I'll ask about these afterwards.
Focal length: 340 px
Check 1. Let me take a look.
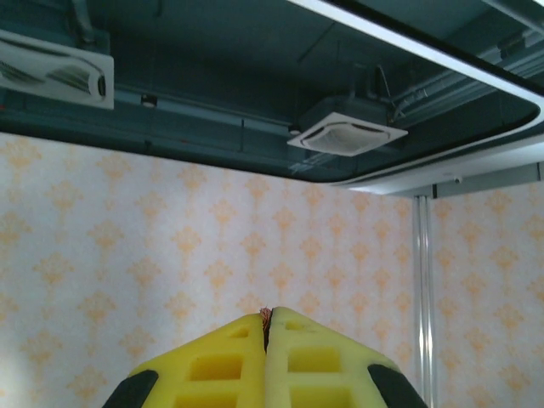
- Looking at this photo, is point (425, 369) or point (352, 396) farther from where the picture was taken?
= point (425, 369)
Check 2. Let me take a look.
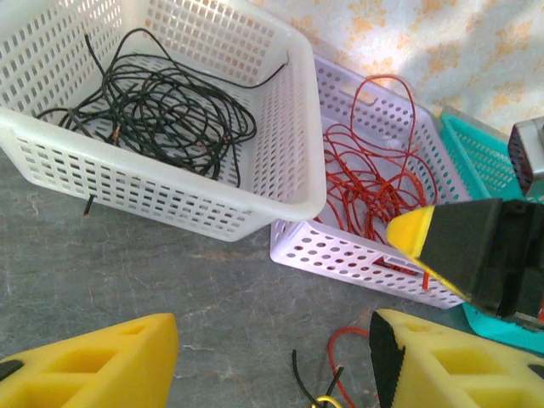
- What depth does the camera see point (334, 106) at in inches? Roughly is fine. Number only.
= 22
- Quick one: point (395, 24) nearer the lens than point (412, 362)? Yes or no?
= No.
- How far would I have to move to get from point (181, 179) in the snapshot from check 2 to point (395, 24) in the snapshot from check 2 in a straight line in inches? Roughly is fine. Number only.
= 17
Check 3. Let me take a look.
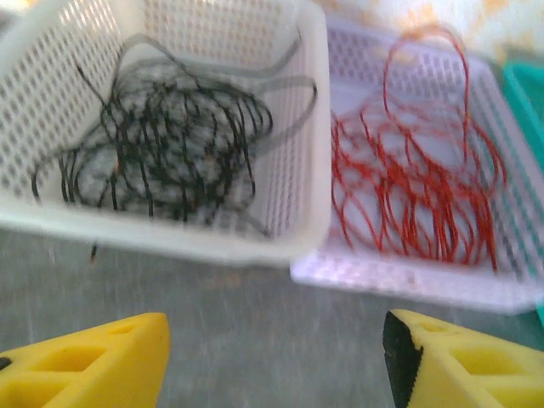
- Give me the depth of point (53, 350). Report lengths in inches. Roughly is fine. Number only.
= 3
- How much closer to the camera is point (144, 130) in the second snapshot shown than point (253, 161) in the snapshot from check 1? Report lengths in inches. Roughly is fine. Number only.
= 137
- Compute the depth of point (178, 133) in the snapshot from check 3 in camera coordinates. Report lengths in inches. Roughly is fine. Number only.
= 14
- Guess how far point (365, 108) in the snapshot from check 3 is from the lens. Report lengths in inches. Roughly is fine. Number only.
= 18
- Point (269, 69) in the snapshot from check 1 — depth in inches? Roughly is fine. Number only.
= 126
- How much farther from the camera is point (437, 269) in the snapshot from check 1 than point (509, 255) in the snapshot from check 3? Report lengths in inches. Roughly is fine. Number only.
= 20
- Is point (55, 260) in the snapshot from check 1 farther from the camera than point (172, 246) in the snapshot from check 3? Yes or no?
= Yes.
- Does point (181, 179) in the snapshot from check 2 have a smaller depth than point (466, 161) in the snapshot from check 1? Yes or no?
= Yes.
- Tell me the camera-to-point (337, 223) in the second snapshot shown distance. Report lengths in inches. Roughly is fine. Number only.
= 16
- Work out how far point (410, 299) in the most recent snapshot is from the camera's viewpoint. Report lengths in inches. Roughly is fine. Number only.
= 13
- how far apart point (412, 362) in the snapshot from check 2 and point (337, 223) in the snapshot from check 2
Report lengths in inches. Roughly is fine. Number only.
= 14
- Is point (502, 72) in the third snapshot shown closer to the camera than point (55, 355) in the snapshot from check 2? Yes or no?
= No.
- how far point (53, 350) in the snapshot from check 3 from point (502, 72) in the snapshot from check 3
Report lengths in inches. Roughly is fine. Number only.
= 20
